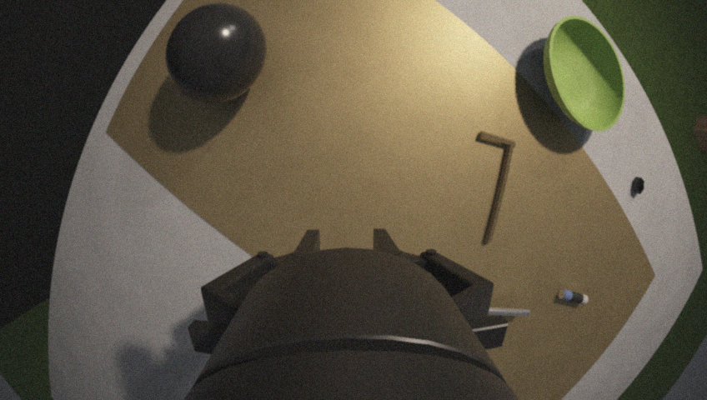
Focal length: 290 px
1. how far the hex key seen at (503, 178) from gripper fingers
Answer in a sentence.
From the fingertips, the distance to the hex key seen at (503, 178) comes to 0.132 m.
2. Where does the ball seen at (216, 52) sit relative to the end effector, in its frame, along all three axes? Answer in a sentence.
The displacement from the fingertips to the ball seen at (216, 52) in the end-effector frame is 0.069 m left, 0.106 m up and 0.014 m back.
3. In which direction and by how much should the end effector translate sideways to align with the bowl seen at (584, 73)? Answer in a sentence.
Lining my fingers up with the bowl seen at (584, 73) takes a sideways move of 0.217 m right.
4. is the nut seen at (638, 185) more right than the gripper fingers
Yes.
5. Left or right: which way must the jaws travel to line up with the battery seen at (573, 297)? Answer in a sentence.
The side of the gripper that the battery seen at (573, 297) is on is the right.
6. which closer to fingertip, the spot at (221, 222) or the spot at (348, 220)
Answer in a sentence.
If you compare the spot at (221, 222) and the spot at (348, 220), the one nearest the gripper jaws is the spot at (348, 220).
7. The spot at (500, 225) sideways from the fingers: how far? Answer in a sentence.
The lateral move that lines the hand up with the spot at (500, 225) is 0.125 m right.
